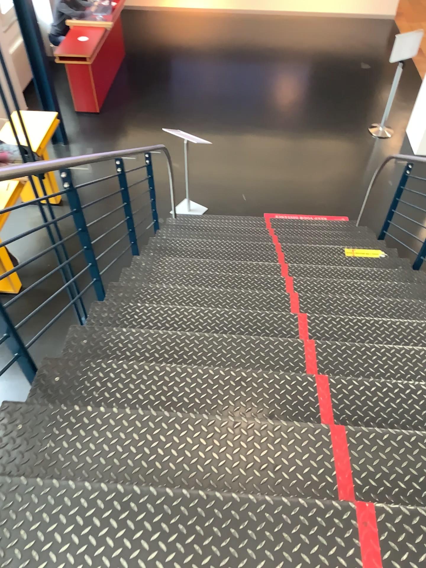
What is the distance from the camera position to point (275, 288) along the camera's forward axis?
118 inches

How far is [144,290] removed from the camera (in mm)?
2904

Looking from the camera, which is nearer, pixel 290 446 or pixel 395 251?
pixel 290 446

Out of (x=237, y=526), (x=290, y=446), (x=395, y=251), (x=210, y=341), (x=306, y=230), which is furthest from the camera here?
(x=306, y=230)

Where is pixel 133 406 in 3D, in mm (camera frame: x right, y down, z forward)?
(-285, 462, 1697)

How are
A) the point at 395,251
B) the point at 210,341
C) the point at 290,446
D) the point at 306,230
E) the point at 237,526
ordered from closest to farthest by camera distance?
the point at 237,526, the point at 290,446, the point at 210,341, the point at 395,251, the point at 306,230

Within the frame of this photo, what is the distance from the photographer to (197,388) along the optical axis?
5.99 ft

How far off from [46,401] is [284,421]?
2.76 feet

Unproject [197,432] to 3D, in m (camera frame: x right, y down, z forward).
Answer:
(-0.05, 0.51, 1.55)

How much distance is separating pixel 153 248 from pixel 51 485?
9.14ft

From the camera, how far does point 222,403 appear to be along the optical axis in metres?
1.73

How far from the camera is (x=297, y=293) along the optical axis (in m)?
2.97

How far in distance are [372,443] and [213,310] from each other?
1.23m

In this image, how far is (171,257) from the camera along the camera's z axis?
144 inches

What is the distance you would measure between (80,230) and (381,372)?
1.62 m

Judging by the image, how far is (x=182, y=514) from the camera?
3.94ft

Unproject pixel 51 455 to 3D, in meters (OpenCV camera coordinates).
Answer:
(-0.49, 0.54, 1.44)

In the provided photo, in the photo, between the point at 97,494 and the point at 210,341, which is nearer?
the point at 97,494

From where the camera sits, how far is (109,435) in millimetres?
1529

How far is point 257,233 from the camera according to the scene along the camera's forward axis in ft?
15.0

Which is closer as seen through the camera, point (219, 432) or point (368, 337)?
point (219, 432)

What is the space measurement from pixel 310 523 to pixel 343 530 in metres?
0.08

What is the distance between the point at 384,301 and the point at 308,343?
986 mm
